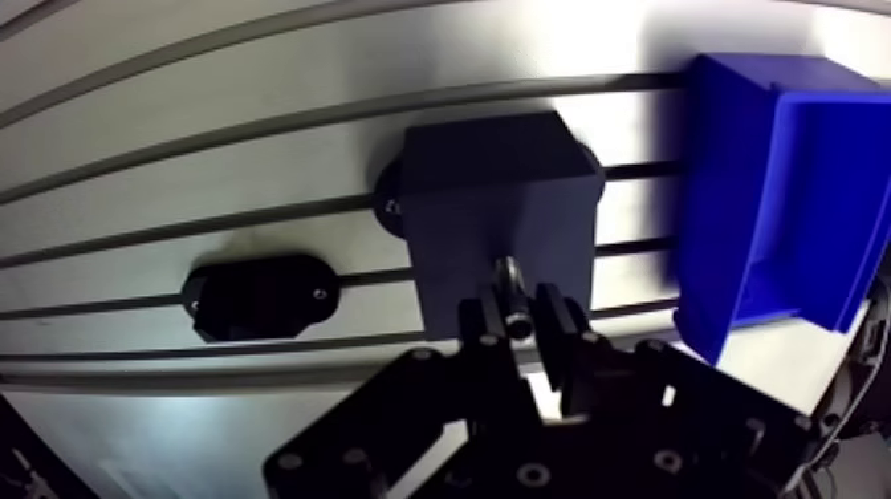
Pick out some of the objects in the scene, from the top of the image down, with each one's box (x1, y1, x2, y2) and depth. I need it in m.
- blue plastic bin: [675, 54, 891, 362]; 0.263 m
- dark gray box: [399, 111, 605, 340]; 0.183 m
- black plastic part: [373, 154, 404, 239]; 0.255 m
- black plastic part: [180, 255, 341, 342]; 0.282 m

